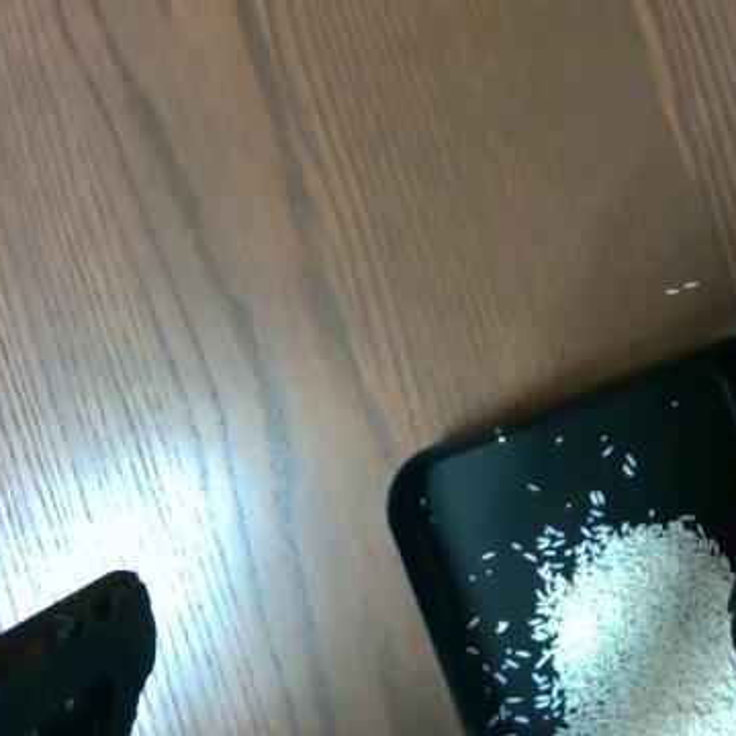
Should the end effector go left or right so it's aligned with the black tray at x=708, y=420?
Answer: I'd say right.
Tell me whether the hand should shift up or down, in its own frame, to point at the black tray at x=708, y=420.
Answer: Go down.
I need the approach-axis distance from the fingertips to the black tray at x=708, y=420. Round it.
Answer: 8 inches from the fingertips.
